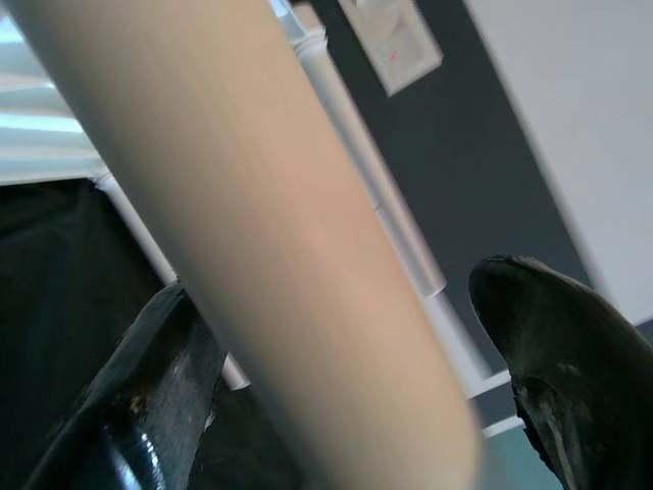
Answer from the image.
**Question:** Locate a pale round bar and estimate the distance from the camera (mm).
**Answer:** (265, 235), 61 mm

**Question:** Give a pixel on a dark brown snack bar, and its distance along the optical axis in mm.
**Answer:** This image doesn't seem to have a dark brown snack bar in it.

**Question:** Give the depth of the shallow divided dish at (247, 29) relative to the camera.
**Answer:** I don't see a shallow divided dish.

